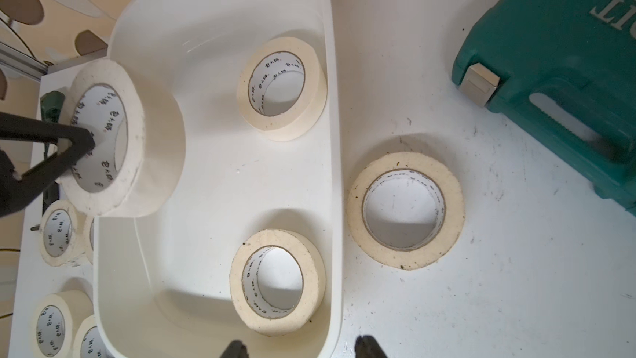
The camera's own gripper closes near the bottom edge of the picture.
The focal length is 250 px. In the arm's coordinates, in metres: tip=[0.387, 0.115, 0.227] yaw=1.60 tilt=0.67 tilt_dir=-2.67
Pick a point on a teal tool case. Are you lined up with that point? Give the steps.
Teal tool case: at (568, 75)
Spot straight below the gripper: (344, 297)
Error right in the picture ~ 0.190 m
Error up in the picture ~ 0.180 m
Picture right, in the arm's axes = (cos(yaw), sin(yaw)) = (cos(1.60), sin(1.60)) = (-0.029, 1.000)
Picture up, in the arm's axes = (-sin(yaw), cos(yaw)) = (-1.000, -0.029)
Move = error right * picture right + error up * picture up = 0.190 * (-0.029, 1.000) + 0.180 * (-1.000, -0.029) = (-0.186, 0.185) m
Target = tip + move = (0.387, 0.115) + (-0.186, 0.185) = (0.201, 0.300) m
Length of the move = sqrt((-0.186)**2 + 0.185**2) = 0.262 m
Lined up (within 0.02 m)? 0.262 >= 0.02, so no
